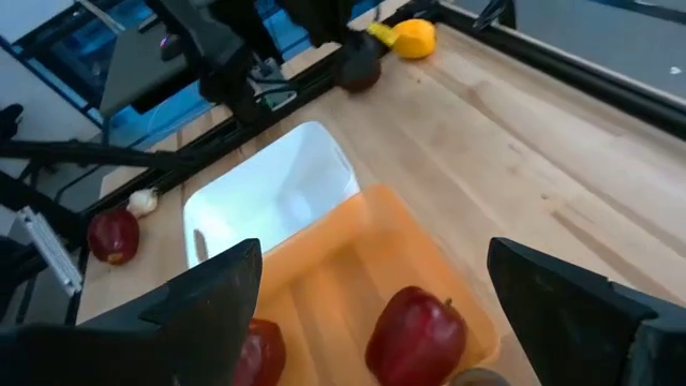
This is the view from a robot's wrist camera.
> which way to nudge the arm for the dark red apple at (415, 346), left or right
right
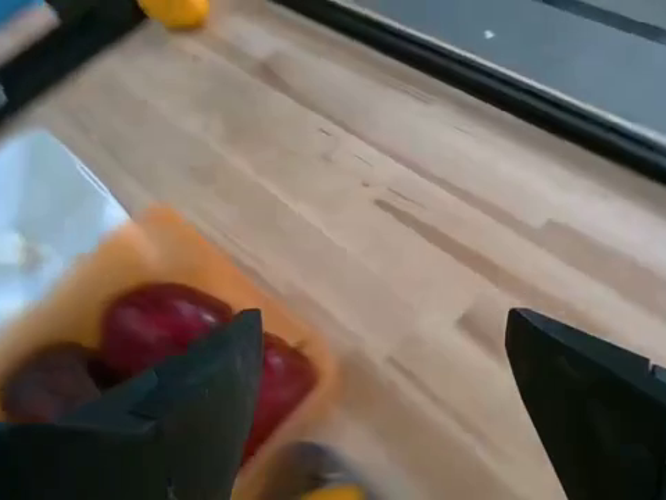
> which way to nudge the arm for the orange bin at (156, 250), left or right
left
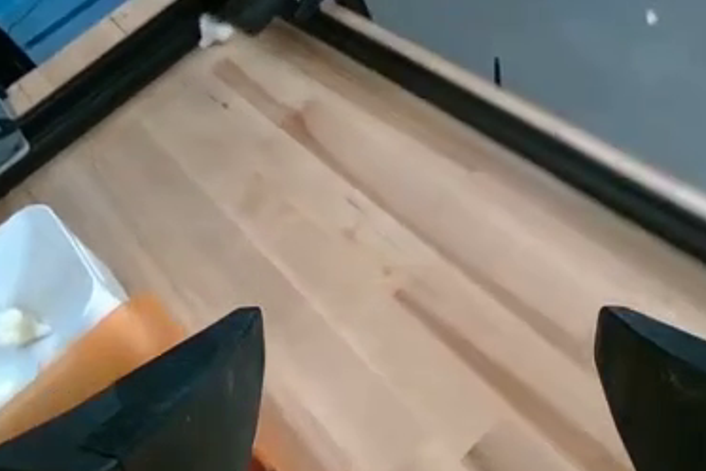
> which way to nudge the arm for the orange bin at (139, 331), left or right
left
